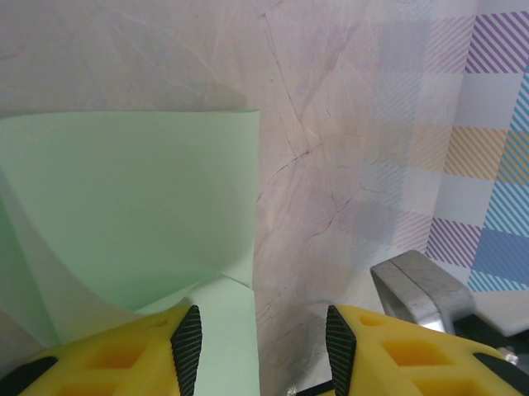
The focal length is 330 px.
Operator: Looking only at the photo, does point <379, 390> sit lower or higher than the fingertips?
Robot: Point <379, 390> is lower in the photo.
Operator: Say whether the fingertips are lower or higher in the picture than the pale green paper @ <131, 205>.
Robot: The fingertips are lower in the picture.
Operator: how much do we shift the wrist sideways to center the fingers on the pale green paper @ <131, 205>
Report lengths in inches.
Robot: Something like 1.2 in left.
